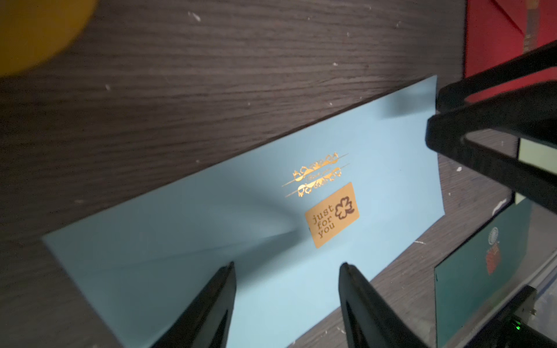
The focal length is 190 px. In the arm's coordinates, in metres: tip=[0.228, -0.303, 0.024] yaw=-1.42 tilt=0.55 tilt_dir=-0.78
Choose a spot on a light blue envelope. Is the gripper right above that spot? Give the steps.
Light blue envelope: at (211, 240)
Going straight down, the gripper lands at: (273, 265)
Error right in the picture ≈ -0.031 m
Error up in the picture ≈ 0.020 m
Picture right, in the arm's axes = (cos(yaw), sin(yaw)) = (cos(-1.42), sin(-1.42)) = (0.150, -0.989)
Picture up, in the arm's axes = (-sin(yaw), cos(yaw)) = (0.989, 0.150)
Move = error right × picture right + error up × picture up = -0.031 × (0.150, -0.989) + 0.020 × (0.989, 0.150) = (0.015, 0.034) m
Goal = tip + move = (0.228, -0.303) + (0.015, 0.034) = (0.243, -0.269) m
Length of the move = √(0.015² + 0.034²) = 0.037 m
Lined up (within 0.02 m)? 0.037 ≥ 0.02, so no
